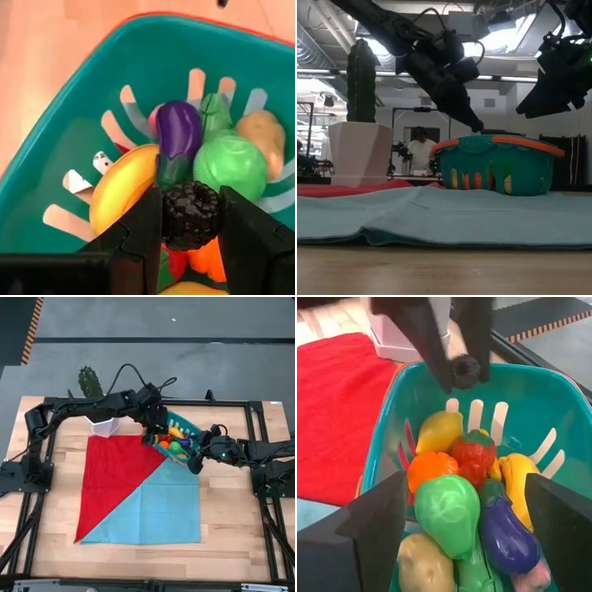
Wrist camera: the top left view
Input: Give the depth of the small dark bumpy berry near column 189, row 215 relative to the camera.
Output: around 3.5 inches
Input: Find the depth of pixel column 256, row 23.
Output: around 12.3 inches
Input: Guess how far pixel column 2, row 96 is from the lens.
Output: around 12.2 inches
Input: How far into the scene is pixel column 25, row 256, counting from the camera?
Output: around 1.5 inches
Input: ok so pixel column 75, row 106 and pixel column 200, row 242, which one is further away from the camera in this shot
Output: pixel column 75, row 106
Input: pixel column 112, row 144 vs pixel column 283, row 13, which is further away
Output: pixel column 283, row 13
